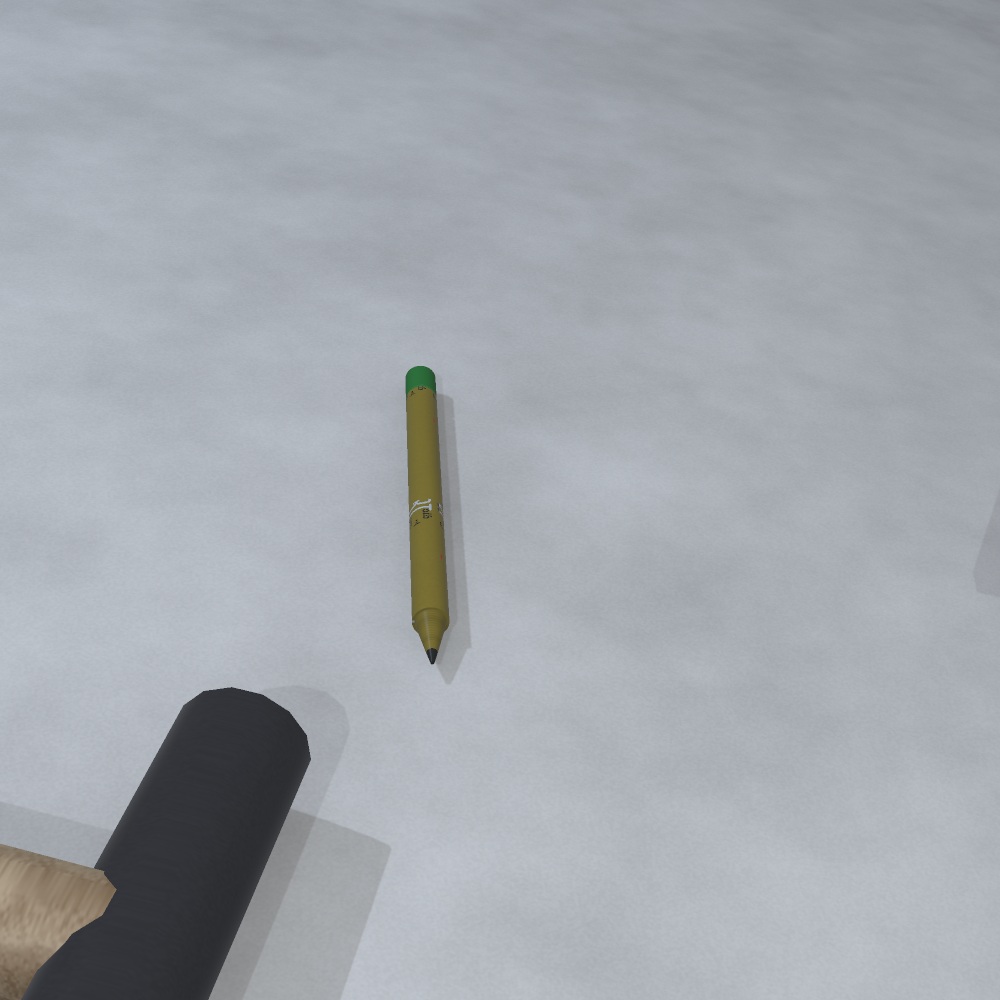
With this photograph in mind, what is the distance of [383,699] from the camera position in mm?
347

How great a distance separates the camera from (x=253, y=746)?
292 mm

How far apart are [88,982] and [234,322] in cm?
26.2

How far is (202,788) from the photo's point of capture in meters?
0.280

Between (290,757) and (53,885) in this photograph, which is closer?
(53,885)

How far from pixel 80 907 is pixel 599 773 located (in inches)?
4.76

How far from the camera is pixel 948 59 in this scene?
824 mm

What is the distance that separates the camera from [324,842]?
0.310 metres

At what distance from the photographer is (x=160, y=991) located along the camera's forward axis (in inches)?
9.73

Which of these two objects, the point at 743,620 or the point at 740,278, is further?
the point at 740,278

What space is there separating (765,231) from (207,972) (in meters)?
0.407

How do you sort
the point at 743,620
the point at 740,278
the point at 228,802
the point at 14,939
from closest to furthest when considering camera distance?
the point at 14,939 → the point at 228,802 → the point at 743,620 → the point at 740,278

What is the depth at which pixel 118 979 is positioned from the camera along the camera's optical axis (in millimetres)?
245

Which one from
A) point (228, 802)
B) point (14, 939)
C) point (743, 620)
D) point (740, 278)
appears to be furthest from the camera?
point (740, 278)

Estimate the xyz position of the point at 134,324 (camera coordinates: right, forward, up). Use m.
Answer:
(-0.104, 0.463, 0.050)

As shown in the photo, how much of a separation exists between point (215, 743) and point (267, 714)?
0.013 m

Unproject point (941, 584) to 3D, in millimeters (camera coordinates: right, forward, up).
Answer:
(115, 421, -22)

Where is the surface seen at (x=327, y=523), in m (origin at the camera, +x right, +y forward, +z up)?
(-0.042, 0.398, -0.006)

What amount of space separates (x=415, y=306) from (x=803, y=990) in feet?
0.867

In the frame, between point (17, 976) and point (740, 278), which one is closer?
point (17, 976)

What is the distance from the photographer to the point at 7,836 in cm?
29.9

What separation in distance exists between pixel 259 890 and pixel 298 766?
23 millimetres

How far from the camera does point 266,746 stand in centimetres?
29.4
